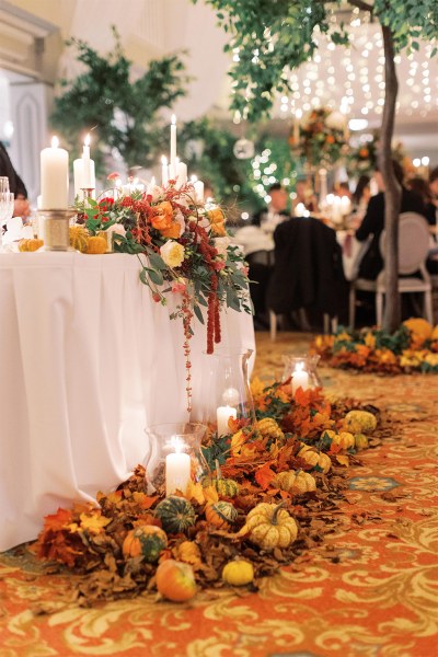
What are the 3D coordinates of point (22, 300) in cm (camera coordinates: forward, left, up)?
(224, 56, 8)

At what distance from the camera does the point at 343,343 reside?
18.8 feet

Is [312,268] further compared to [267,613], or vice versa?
[312,268]

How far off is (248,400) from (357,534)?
2.78ft

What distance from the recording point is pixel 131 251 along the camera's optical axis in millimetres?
2732

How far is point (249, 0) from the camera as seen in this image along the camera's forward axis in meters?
5.16

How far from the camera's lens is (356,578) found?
208 cm

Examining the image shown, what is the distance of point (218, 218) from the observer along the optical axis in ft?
10.3

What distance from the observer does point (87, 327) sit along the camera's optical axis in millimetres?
2363

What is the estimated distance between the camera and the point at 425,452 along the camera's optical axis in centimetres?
334

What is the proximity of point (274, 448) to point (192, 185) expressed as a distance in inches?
41.7

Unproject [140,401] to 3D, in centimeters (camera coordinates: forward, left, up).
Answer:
(273, 27, -25)

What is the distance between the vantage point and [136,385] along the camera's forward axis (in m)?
2.67

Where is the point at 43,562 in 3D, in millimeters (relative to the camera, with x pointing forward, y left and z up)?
(2215, 492, -654)

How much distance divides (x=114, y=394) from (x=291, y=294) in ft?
13.9

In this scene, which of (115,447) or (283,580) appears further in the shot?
(115,447)

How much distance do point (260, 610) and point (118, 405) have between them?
876 millimetres

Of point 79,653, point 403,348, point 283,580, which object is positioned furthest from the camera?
point 403,348

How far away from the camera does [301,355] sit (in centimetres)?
395

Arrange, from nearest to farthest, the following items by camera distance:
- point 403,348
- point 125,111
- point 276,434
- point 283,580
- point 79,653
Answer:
1. point 79,653
2. point 283,580
3. point 276,434
4. point 403,348
5. point 125,111

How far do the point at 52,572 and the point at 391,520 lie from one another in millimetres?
1069

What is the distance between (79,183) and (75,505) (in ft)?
4.11

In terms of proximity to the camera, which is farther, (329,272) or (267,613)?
(329,272)
